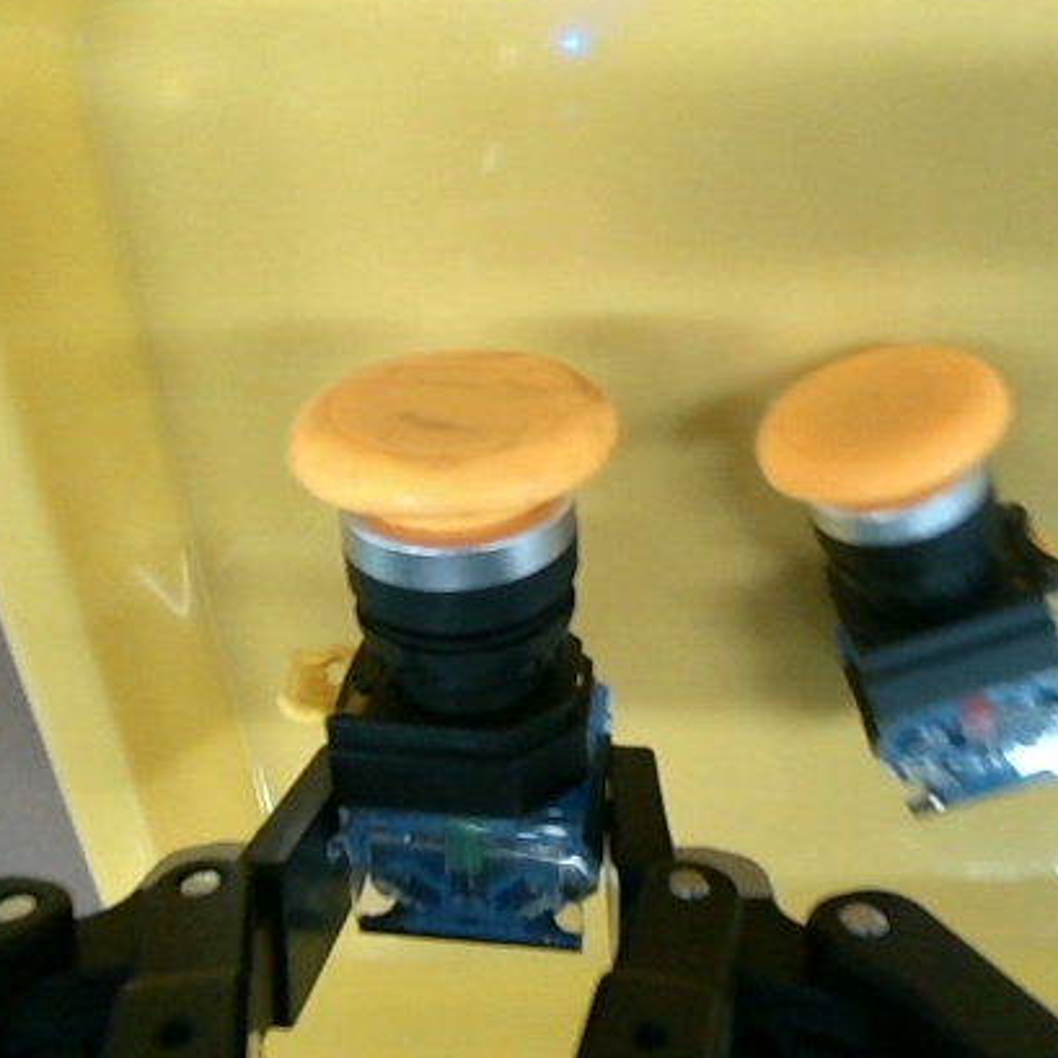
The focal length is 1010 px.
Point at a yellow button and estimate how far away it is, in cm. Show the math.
Pixel: (878, 425)
Edges: (762, 464), (1008, 390)
Size in the image = sqrt((1008 - 762)^2 + (464 - 390)^2) = 257 px
Real size ≈ 3.8 cm
Distance from the camera = focal length * real size / size in the image = 1010 * 3.8 / 257 = 14.9 cm
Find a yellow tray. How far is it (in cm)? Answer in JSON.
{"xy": [223, 112], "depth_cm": 16.1}
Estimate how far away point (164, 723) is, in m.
0.190
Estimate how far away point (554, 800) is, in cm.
12.9
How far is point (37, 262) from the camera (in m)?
0.153
